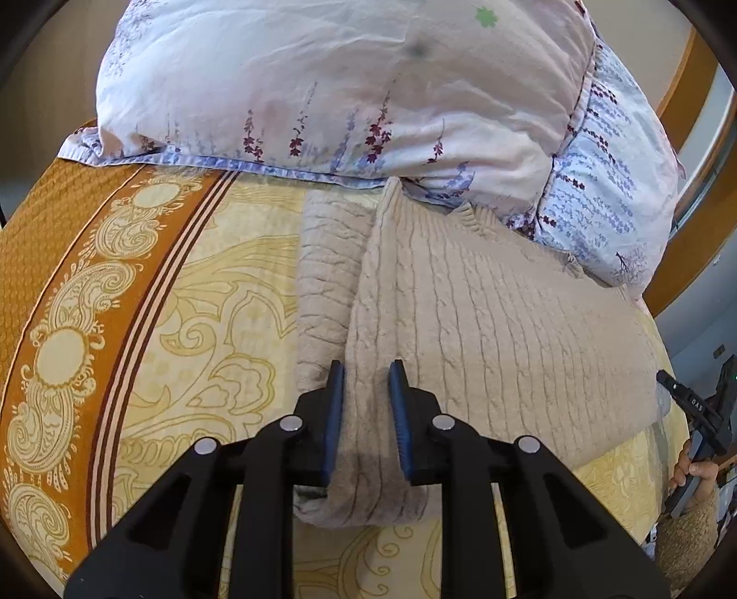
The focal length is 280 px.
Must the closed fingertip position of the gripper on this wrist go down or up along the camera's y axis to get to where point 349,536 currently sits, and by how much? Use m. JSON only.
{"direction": "down", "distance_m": 0.070}

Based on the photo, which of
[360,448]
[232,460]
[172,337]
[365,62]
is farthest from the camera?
[365,62]

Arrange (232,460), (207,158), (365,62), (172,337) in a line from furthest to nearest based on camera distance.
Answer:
(207,158)
(365,62)
(172,337)
(232,460)

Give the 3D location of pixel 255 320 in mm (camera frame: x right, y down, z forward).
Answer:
(-60, 11, 145)

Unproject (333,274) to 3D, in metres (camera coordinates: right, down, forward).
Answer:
(-0.019, -0.015, 0.158)

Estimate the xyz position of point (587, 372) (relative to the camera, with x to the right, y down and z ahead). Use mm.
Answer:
(172, 56, 167)

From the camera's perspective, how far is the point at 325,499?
84mm

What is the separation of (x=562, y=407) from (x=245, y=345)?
0.196m

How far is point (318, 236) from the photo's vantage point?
0.559ft

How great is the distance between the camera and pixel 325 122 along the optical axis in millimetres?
186

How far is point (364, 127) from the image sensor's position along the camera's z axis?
0.641ft

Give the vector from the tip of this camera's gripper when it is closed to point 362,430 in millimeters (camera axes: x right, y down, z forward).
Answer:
(-1, 16, -27)

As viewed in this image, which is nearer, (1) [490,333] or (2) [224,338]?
(2) [224,338]

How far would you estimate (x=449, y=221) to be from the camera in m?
0.249

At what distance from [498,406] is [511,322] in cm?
6.2

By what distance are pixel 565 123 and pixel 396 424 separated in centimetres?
38.4

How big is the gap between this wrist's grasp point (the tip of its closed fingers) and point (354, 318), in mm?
28

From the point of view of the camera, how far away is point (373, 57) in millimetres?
149

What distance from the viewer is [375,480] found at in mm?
93

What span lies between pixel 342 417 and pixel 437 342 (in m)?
0.068

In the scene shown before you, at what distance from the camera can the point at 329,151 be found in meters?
0.210

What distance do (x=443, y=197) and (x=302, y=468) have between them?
0.880 feet

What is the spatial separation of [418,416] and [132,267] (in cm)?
18.4

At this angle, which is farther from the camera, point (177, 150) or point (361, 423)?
point (177, 150)

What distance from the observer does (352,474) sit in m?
0.092

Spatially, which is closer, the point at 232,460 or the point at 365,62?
the point at 232,460

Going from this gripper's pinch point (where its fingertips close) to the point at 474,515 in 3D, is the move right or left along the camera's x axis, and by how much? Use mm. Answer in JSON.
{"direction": "right", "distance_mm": 23}
